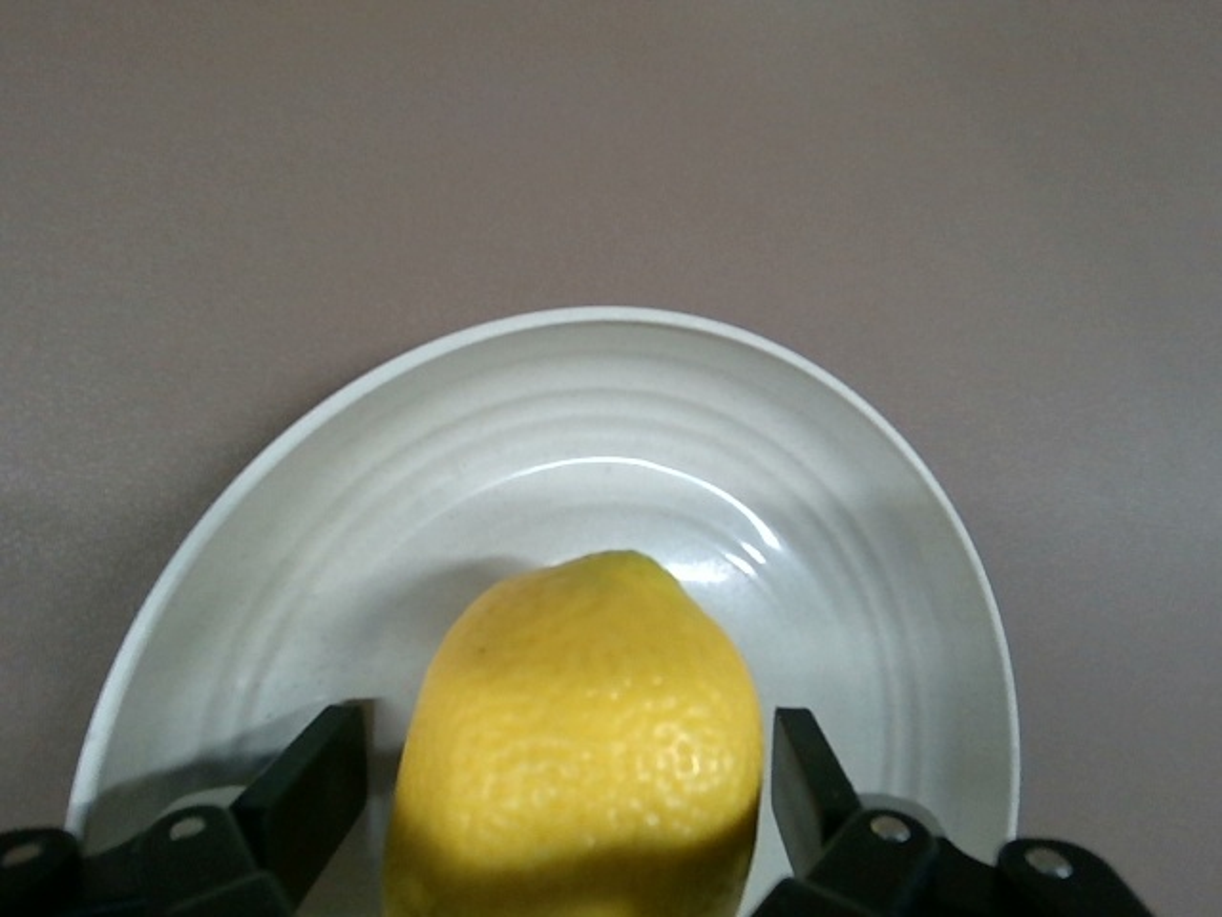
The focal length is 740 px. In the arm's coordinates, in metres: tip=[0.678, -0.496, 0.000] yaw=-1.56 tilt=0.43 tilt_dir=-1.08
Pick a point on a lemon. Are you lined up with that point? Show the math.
Lemon: pixel (571, 747)
Spot straight below the gripper: (570, 746)
Error right in the image ≈ -0.020 m
Error up in the image ≈ 0.016 m
Image right, in the arm's axes = (cos(yaw), sin(yaw)) = (cos(-1.56), sin(-1.56)) = (0.011, -1.000)
Image up, in the arm's axes = (-sin(yaw), cos(yaw)) = (1.000, 0.011)
Move = error right · image right + error up · image up = -0.020 · (0.011, -1.000) + 0.016 · (1.000, 0.011) = (0.016, 0.020) m
Goal = tip + move = (0.678, -0.496) + (0.016, 0.020) = (0.694, -0.476) m
Distance to move = √(0.016² + 0.020²) = 0.026 m
Lined up (within 0.02 m)? 0.026 ≥ 0.02, so no
